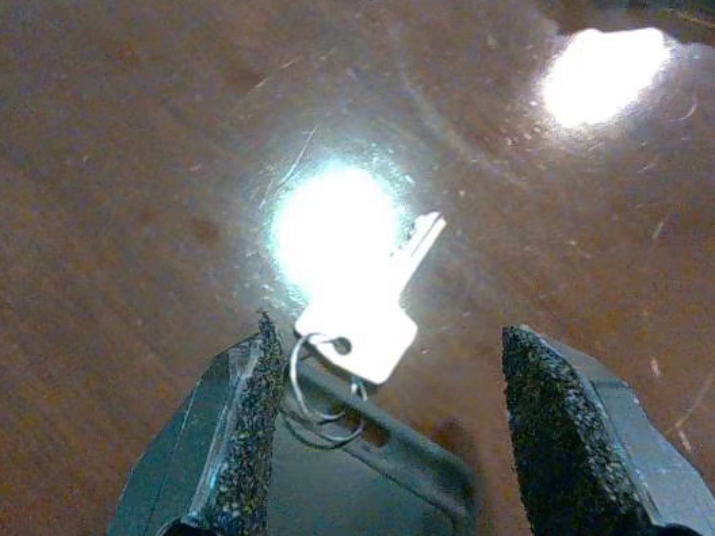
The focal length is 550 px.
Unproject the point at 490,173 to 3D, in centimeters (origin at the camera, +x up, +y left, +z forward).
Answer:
(2.5, -3.5, 14.5)

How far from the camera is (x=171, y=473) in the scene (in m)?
0.068

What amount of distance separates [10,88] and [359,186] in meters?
0.094

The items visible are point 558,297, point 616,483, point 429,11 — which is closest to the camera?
point 616,483

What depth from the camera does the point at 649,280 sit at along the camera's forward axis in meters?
0.137

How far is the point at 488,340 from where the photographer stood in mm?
125

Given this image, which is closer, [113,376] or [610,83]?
[113,376]

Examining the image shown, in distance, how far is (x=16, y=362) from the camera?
0.365 ft

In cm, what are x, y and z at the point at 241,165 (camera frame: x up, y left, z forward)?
(2.6, 2.9, 13.7)

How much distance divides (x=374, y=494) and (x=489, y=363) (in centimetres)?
3.9

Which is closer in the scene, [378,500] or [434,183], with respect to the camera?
[378,500]

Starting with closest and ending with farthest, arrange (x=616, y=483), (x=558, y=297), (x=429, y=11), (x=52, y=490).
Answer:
(x=616, y=483), (x=52, y=490), (x=558, y=297), (x=429, y=11)

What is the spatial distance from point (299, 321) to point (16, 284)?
64 mm

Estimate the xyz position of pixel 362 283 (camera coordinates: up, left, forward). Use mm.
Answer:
(-4, -1, 129)

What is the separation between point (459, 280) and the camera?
13.1 centimetres

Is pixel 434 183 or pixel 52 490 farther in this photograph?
pixel 434 183

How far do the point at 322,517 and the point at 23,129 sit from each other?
118 millimetres

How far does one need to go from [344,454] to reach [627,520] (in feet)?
0.190

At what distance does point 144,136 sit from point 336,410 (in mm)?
84

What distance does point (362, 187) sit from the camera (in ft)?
0.463

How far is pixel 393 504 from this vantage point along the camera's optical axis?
0.106 m

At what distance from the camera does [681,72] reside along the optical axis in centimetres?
17.4

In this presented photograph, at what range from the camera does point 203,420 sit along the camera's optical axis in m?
0.076
